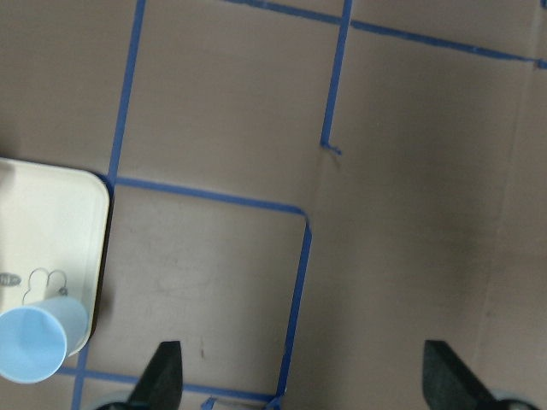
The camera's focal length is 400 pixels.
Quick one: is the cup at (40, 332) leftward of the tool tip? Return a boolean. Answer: true
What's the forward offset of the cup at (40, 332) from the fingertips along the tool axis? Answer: Looks like 272 mm.
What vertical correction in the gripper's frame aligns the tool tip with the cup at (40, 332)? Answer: You'd move 117 mm down.
